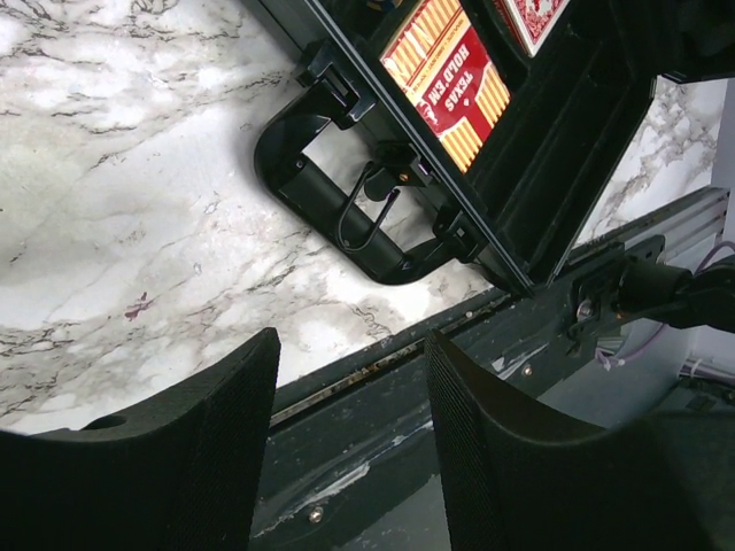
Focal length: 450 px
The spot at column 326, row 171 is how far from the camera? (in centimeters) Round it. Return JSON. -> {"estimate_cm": 26}
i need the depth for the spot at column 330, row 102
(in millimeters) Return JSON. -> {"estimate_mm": 205}
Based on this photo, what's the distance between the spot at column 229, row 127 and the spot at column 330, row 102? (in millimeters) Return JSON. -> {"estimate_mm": 53}
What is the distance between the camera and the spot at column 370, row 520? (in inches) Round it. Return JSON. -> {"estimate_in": 14}
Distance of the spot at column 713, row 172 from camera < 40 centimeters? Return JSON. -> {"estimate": false}
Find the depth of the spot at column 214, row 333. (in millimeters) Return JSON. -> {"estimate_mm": 240}
